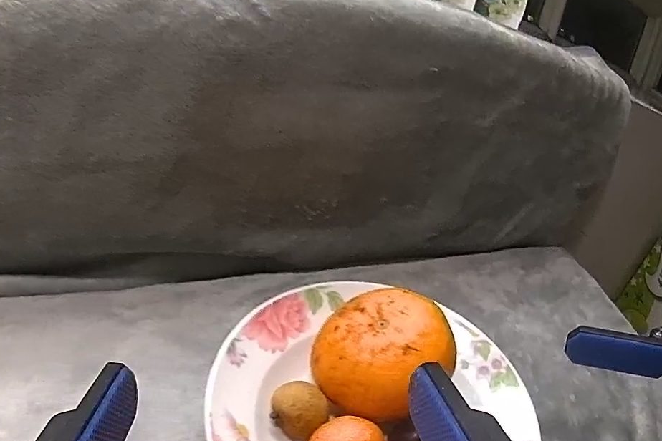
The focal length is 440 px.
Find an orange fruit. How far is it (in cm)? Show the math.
Pixel: (371, 346)
Edge pixels: (332, 401), (433, 303)
Span in pixels = sqrt((433 - 332)**2 + (401 - 303)**2) = 141 px
True span ~ 6.9 cm
Distance = focal length * true span / span in pixels = 440 * 6.9 / 141 = 21.5 cm
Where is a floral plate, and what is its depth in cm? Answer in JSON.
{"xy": [267, 346], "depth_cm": 23.1}
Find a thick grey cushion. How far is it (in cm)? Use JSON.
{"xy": [100, 107], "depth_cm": 19.9}
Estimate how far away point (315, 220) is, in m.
0.299
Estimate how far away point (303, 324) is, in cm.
24.8
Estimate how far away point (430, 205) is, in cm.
32.6
